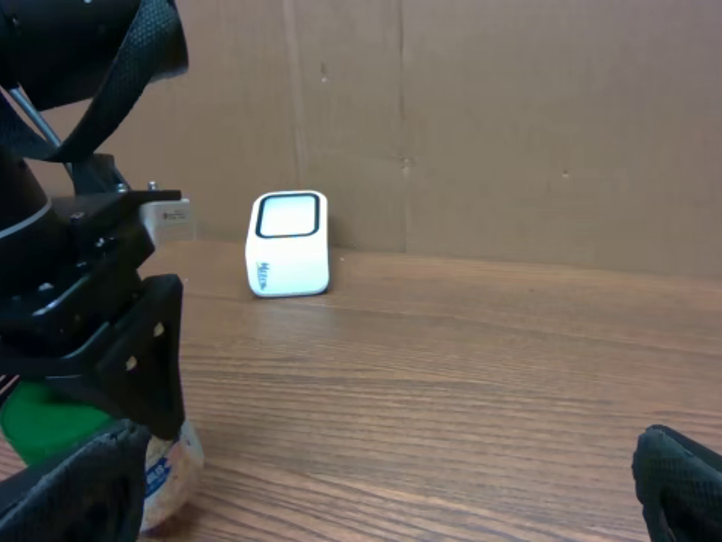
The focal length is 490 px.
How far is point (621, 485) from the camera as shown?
0.299 metres

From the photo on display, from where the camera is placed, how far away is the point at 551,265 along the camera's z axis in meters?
0.596

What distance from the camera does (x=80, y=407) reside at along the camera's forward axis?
9.40 inches

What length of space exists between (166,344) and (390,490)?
0.555ft

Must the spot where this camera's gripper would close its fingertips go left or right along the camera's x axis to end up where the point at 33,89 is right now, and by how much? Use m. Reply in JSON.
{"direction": "left", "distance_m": 0.121}

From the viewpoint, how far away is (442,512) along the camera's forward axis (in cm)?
29.3

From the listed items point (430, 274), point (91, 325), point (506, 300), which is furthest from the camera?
point (430, 274)

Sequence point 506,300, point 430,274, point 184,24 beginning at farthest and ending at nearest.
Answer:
point 184,24, point 430,274, point 506,300

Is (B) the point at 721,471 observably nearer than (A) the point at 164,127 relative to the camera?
Yes

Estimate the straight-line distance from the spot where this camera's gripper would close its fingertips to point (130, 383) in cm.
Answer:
16.0

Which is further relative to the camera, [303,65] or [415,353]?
[303,65]

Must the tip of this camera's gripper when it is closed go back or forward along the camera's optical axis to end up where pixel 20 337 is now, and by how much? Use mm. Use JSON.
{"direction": "forward", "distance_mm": 94}

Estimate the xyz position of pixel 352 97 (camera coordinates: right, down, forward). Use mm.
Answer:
(-9, -213, 598)

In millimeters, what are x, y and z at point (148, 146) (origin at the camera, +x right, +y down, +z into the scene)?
(-311, -183, 742)

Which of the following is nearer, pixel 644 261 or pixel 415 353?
pixel 415 353

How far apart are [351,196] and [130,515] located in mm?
581

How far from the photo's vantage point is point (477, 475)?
316mm

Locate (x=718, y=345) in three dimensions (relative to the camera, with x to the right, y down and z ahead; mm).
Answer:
(331, 69, 422)

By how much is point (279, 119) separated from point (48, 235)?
47.8 cm

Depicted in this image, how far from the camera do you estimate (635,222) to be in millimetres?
542

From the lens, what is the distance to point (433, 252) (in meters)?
0.647

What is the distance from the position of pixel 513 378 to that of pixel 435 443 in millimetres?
102

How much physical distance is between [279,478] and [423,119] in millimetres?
425

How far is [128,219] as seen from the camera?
0.254 m

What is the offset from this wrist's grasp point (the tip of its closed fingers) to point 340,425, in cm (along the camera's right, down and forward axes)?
(-2.2, 8.1, 27.5)

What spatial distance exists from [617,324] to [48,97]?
0.480m

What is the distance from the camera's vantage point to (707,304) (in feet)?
1.604
